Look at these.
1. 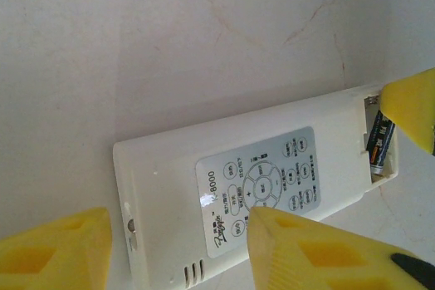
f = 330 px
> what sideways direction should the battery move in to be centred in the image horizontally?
Left.
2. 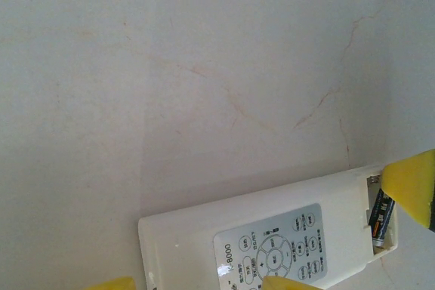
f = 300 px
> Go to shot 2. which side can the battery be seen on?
Right.
